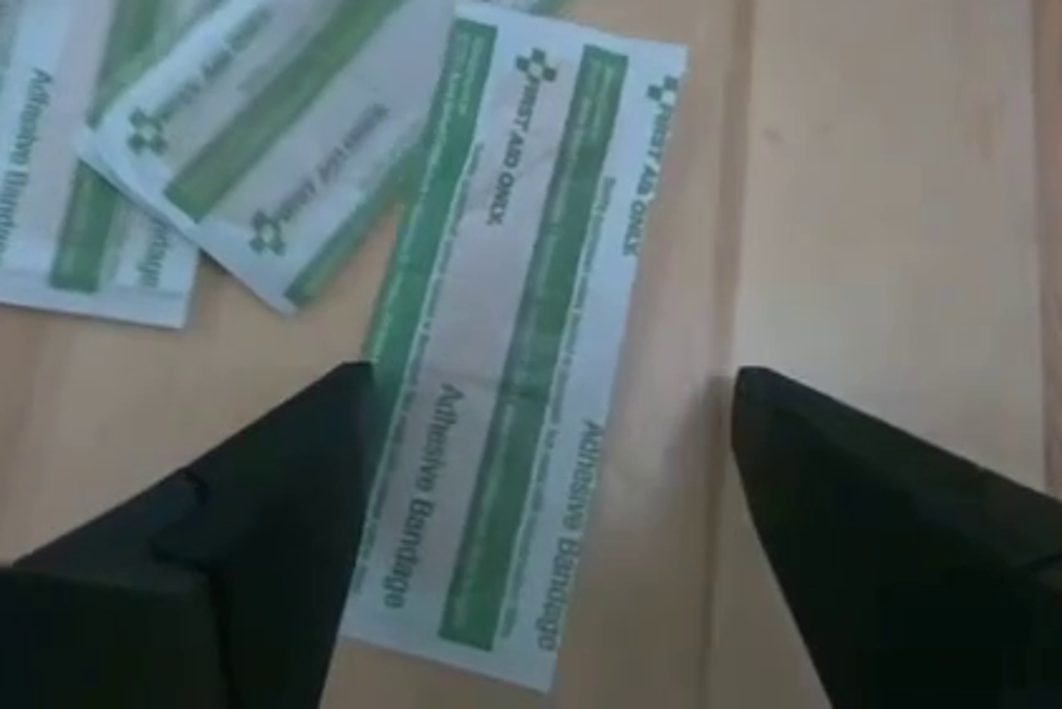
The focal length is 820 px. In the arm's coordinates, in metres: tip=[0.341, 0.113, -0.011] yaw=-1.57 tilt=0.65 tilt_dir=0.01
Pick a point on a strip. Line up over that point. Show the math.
Strip: pixel (513, 329)
Where the gripper would land: (557, 398)
Offset right in the picture ≈ -0.006 m
Offset up in the picture ≈ 0.010 m
Picture right, in the arm's axes = (cos(yaw), sin(yaw)) = (cos(-1.57), sin(-1.57)) = (0.001, -1.000)
Picture up, in the arm's axes = (-sin(yaw), cos(yaw)) = (1.000, 0.001)
Move = offset right × picture right + offset up × picture up = -0.006 × (0.001, -1.000) + 0.010 × (1.000, 0.001) = (0.010, 0.006) m
Goal = tip + move = (0.341, 0.113) + (0.010, 0.006) = (0.351, 0.119) m
Distance to move = √(0.010² + 0.006²) = 0.012 m
Lined up before moving (within 0.02 m)? 0.012 < 0.02, so yes
